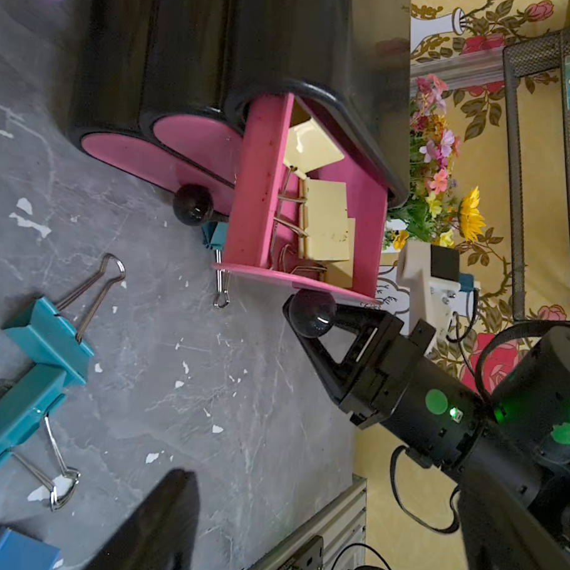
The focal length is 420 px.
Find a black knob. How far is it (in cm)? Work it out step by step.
Location: (313, 304)
Edge pixels: (307, 337), (315, 290)
Apparent span = sqrt((315 - 307)^2 + (337 - 290)^2) = 48 px
Real span: about 3.0 cm
Depth = focal length * real span / apparent span = 420 * 3.0 / 48 = 26.2 cm
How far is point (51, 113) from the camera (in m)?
0.26
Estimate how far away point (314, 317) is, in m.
0.28
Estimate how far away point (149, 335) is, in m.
0.32
